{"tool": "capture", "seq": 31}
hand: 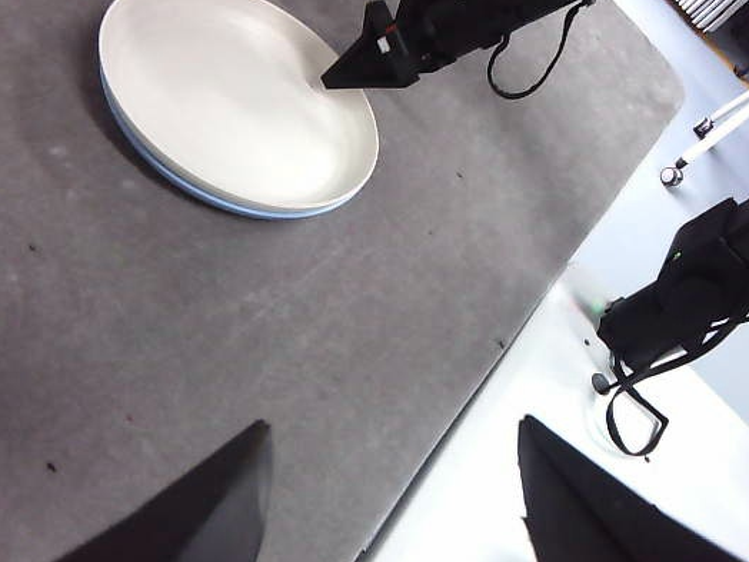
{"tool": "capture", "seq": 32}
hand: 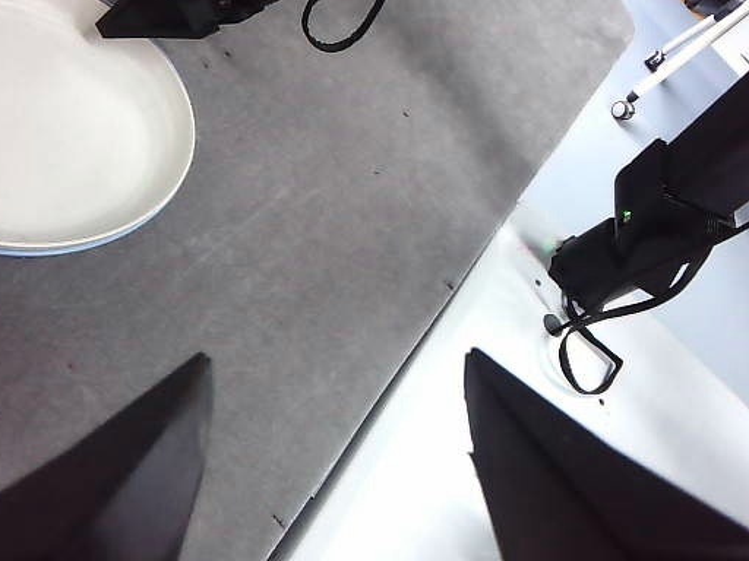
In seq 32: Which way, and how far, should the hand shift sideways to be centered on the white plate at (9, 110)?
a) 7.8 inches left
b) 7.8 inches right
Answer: a) 7.8 inches left
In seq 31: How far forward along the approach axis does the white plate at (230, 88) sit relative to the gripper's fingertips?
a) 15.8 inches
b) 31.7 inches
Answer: a) 15.8 inches
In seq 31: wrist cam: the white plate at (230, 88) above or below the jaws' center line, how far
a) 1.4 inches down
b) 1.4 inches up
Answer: b) 1.4 inches up
